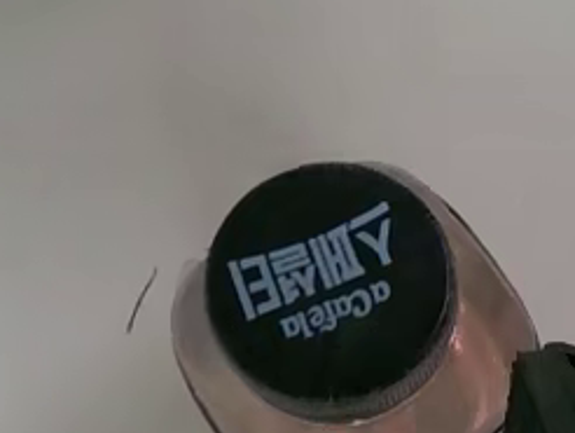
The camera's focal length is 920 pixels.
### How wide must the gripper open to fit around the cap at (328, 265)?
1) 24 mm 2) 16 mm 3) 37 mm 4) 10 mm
3)

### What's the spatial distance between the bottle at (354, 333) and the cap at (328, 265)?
11 mm

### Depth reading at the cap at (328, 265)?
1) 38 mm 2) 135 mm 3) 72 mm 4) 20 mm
2)

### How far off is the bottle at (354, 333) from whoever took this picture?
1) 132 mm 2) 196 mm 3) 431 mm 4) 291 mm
1)

